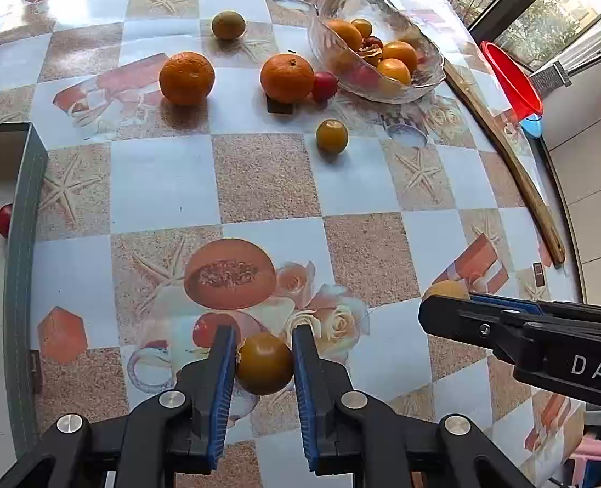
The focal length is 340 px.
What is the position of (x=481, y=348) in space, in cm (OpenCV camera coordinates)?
(14.9, 8.3, 23.8)

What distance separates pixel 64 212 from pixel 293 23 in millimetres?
252

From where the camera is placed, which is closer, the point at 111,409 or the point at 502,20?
the point at 111,409

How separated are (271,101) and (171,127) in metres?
0.08

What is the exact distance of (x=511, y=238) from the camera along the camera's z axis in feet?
0.94

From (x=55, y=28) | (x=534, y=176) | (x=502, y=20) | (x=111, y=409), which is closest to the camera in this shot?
(x=111, y=409)

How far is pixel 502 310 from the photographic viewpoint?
11.6 centimetres

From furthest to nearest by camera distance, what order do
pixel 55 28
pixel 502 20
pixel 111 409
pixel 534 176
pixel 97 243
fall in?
pixel 502 20 > pixel 534 176 > pixel 55 28 > pixel 97 243 > pixel 111 409

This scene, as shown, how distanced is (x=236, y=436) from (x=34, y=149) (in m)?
0.20

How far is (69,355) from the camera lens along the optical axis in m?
0.14

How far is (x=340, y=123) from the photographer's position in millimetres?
223

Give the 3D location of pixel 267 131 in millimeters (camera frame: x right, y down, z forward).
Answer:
(-21, -77, 222)

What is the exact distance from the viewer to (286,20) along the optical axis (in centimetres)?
26.6

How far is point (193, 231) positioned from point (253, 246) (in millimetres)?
36

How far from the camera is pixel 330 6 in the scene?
25.2 cm

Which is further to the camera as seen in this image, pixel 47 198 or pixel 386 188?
pixel 386 188

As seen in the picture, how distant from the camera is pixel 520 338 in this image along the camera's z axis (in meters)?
0.09

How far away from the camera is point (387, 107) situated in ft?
0.89

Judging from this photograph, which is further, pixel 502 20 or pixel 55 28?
pixel 502 20

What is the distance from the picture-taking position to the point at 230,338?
0.353 ft

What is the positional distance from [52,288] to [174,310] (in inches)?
2.85

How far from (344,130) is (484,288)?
0.566 feet

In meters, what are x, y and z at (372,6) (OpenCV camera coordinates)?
(0.076, -0.227, 0.263)
